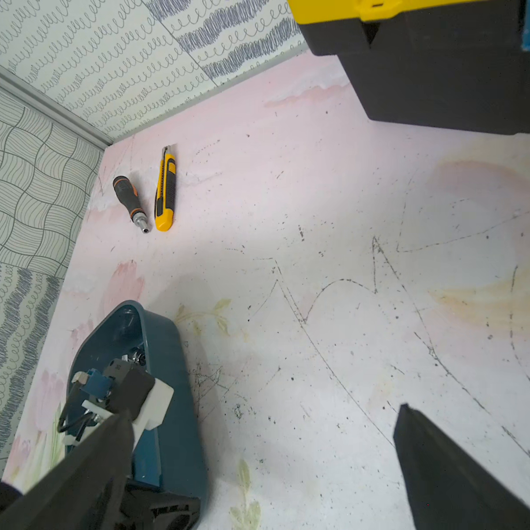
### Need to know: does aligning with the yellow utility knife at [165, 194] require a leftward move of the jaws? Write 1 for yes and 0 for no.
1

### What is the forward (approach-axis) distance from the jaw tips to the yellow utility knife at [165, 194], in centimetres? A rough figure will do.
approx. 41 cm

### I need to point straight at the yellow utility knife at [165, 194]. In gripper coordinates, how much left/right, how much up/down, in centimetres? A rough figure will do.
16 cm to the left, then 4 cm down

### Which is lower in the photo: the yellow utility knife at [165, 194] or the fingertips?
the fingertips

